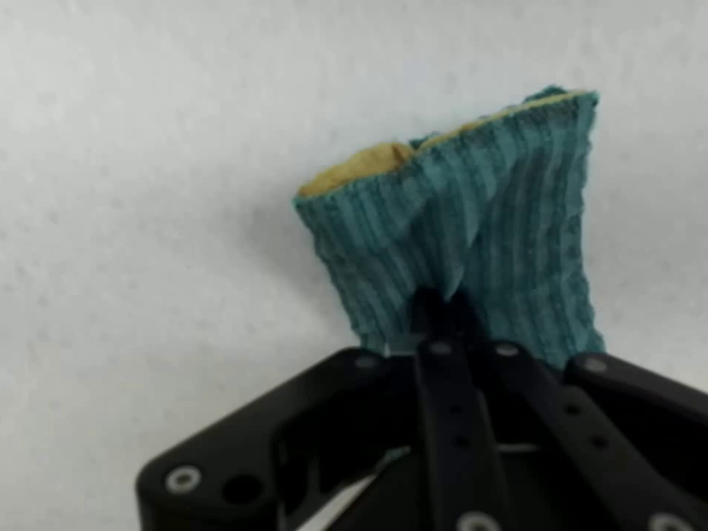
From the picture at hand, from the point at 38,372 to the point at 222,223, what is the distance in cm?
8.5

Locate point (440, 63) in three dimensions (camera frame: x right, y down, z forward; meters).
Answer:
(0.025, -0.058, 0.156)

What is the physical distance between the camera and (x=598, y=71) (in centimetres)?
15.8

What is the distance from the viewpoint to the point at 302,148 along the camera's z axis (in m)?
0.16

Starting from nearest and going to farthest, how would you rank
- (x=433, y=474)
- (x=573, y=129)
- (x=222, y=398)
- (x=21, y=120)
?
(x=433, y=474), (x=573, y=129), (x=21, y=120), (x=222, y=398)

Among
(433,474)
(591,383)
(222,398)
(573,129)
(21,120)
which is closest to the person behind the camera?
(433,474)

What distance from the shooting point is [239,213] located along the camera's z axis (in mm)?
169

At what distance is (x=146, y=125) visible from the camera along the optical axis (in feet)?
0.53

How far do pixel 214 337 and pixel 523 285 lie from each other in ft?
0.33

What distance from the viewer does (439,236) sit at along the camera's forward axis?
5.74 inches

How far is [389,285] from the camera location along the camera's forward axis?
0.15 m

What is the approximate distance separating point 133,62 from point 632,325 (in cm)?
17.6

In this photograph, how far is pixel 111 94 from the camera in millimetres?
158

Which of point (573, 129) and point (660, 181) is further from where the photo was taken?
point (660, 181)

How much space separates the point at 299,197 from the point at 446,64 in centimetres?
5.7

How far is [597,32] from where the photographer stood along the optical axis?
0.507 ft

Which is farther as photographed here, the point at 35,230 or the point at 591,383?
the point at 35,230

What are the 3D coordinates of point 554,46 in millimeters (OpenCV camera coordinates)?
(57, -62, 155)

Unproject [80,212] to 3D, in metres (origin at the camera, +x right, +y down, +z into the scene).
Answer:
(-0.085, -0.017, 0.168)

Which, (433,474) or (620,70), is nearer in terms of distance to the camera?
(433,474)

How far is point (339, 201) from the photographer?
5.62 inches

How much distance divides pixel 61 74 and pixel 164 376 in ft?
0.33

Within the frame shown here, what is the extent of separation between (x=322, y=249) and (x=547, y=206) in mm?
63
